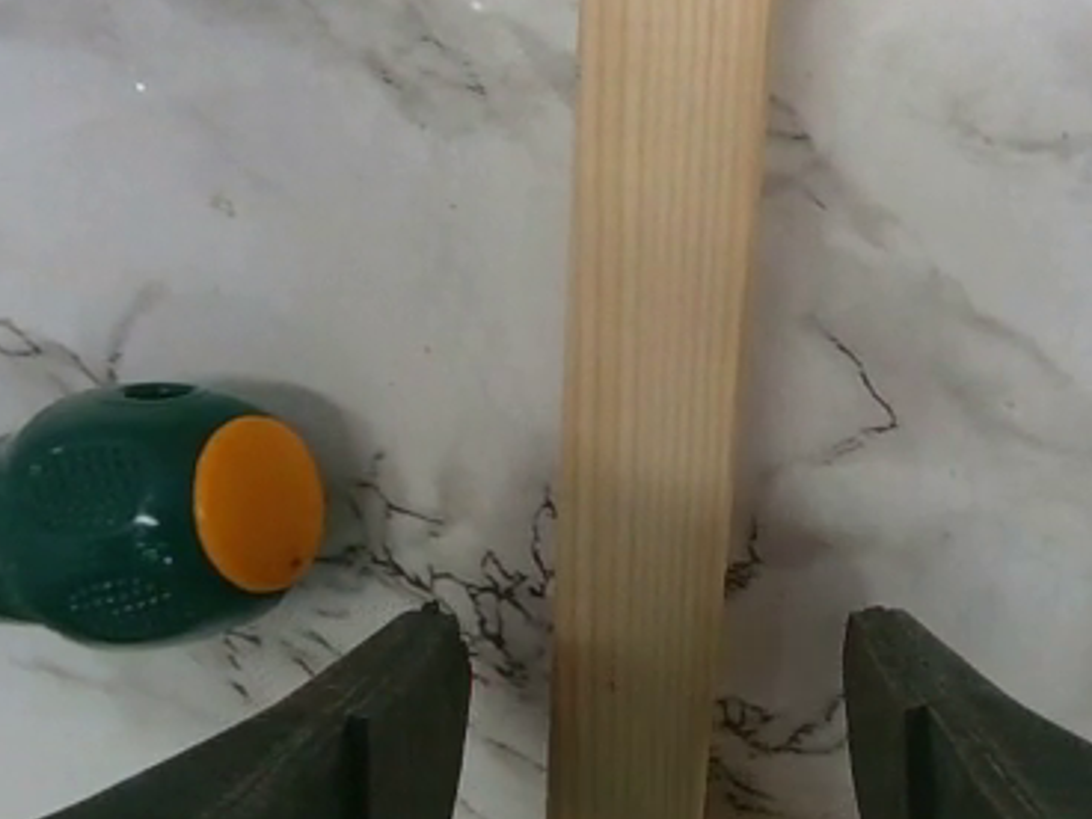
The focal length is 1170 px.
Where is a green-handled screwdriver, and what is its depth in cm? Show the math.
Position in the image: (149, 511)
Opposite edges: (41, 410), (41, 624)
Apparent size = 624 - 410 = 214 px
True size ≈ 2.6 cm
Depth = focal length · true size / apparent size = 1170 · 2.6 / 214 = 14.2 cm
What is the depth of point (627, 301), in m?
0.130
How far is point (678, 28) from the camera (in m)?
0.122
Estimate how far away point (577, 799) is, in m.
0.147
